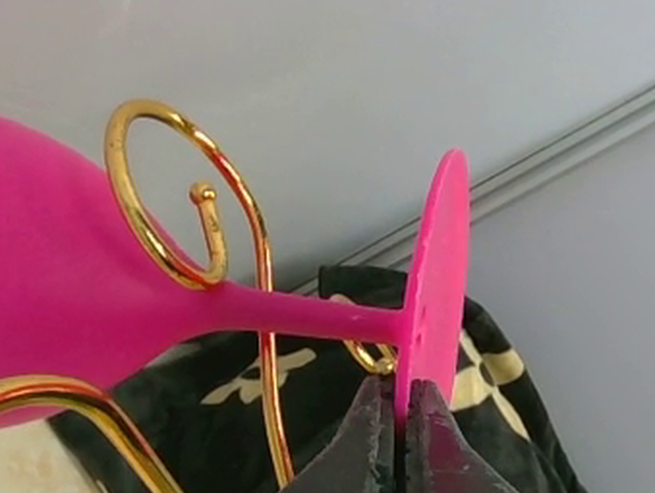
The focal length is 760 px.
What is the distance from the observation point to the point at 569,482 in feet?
2.246

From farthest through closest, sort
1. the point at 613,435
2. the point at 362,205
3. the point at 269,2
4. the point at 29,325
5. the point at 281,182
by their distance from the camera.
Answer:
the point at 613,435 > the point at 362,205 > the point at 281,182 > the point at 269,2 > the point at 29,325

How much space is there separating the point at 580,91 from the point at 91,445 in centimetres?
49.0

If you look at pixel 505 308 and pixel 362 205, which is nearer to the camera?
pixel 362 205

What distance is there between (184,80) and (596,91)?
0.429 m

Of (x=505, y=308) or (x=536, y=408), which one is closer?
(x=536, y=408)

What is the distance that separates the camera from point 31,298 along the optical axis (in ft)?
0.500

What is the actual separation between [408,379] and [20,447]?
486 millimetres

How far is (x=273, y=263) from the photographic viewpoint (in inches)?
27.92

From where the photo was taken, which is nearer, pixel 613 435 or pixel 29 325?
pixel 29 325

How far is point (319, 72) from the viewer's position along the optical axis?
403 millimetres

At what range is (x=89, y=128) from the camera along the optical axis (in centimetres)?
35.3

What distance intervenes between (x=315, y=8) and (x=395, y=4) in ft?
0.159

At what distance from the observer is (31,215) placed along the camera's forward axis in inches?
6.09

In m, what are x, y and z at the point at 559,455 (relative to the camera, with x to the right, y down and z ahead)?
(0.221, 0.199, 0.692)

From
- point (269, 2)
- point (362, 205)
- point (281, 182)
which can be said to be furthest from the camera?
point (362, 205)

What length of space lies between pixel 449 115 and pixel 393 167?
0.073 meters

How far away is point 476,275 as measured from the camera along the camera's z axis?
2.582 ft

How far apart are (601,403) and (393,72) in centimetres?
45.5

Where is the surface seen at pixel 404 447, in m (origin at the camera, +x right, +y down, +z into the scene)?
(0.011, 0.029, 0.107)

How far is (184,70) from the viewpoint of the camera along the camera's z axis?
0.345 m

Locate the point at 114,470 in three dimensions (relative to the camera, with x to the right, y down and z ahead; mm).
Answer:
(-165, 176, 595)

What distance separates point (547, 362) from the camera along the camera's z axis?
755 millimetres
